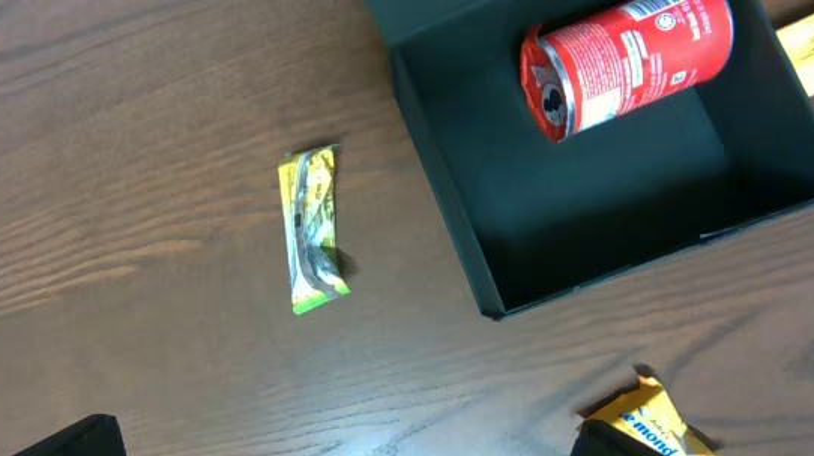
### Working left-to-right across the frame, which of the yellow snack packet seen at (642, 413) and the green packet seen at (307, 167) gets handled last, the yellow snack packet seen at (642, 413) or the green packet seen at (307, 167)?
the yellow snack packet

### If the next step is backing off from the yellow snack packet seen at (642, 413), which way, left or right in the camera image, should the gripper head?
left

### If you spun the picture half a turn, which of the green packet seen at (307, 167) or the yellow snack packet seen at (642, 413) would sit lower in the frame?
the green packet

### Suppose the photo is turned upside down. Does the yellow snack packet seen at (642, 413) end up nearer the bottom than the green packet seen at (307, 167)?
no

